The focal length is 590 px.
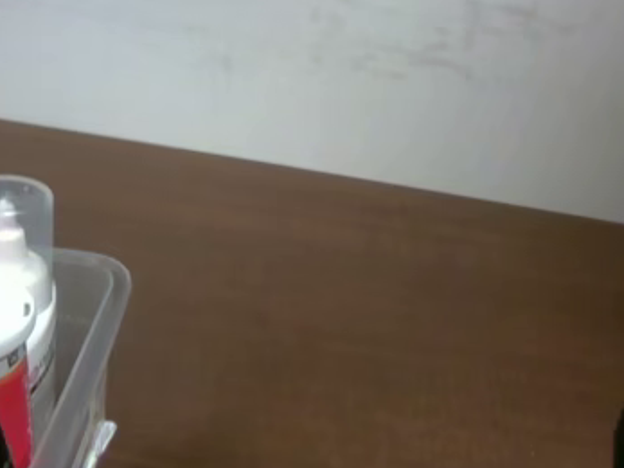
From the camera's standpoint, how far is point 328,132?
23.79 inches

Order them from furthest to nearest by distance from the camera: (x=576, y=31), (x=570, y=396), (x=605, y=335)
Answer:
(x=576, y=31)
(x=605, y=335)
(x=570, y=396)

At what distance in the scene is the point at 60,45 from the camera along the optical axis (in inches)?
22.22

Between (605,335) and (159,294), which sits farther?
(605,335)

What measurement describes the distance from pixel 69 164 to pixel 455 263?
0.367 m

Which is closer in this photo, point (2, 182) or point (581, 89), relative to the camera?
point (2, 182)

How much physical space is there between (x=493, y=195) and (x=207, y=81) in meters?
0.323

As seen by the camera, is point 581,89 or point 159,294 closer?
point 159,294

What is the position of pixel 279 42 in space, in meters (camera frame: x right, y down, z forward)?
(-0.032, -0.185, 0.562)

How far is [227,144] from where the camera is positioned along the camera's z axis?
0.613m

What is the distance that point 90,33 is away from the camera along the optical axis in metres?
0.559

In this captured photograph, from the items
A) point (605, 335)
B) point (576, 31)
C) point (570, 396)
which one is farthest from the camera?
point (576, 31)

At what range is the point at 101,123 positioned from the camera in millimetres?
604

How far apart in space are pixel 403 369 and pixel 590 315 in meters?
0.191

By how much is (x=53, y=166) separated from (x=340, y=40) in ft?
0.972

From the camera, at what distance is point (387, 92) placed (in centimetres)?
58.2

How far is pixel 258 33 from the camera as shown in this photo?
55.7 cm

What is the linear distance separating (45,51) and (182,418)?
42.9 cm

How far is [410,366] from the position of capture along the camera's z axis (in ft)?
1.244

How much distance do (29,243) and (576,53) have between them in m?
0.527

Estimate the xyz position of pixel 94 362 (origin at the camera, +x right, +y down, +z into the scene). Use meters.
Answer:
(-0.078, 0.046, 0.204)

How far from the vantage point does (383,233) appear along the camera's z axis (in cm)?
53.2

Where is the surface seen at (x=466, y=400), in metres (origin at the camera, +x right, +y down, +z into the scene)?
(0.094, 0.102, 0.360)
